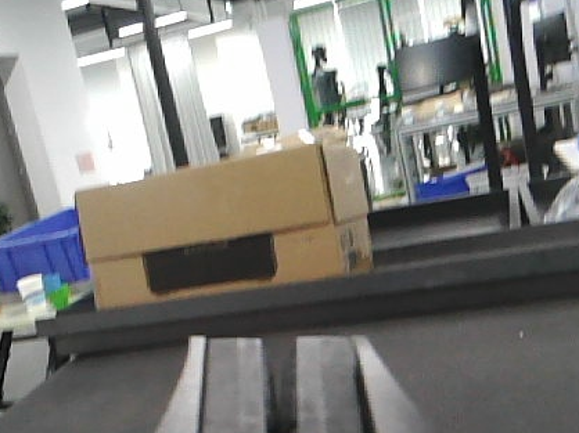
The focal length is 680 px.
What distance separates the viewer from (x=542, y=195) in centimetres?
189.2

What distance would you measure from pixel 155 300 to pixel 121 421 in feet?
0.93

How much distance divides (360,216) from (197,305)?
331mm

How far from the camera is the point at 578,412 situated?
0.71m

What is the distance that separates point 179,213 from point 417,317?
0.43 m

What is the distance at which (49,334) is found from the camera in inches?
47.93

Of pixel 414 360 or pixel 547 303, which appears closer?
pixel 414 360

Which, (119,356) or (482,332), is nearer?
(482,332)

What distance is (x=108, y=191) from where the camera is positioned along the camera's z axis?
1.18 m

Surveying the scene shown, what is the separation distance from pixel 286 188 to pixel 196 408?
40.25 inches

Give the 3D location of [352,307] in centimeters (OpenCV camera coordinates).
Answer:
(10.0, 14.6, 109.3)

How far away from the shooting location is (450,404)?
77.8 cm

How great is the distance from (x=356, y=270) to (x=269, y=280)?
153 millimetres

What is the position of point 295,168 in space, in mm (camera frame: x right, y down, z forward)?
(10, -78, 1103)

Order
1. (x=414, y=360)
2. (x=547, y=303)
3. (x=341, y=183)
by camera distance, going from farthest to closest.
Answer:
(x=341, y=183), (x=547, y=303), (x=414, y=360)

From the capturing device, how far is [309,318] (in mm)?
1114

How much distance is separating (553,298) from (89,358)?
0.78 metres

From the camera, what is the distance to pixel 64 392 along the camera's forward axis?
42.93 inches

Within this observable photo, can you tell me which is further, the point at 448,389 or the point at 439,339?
the point at 439,339

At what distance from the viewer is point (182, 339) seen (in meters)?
1.16

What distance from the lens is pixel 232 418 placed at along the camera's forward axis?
0.293 feet

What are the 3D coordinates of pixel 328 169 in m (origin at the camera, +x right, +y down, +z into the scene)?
(0.064, -0.077, 1.108)

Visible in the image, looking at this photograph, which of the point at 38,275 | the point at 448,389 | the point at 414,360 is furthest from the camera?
the point at 38,275
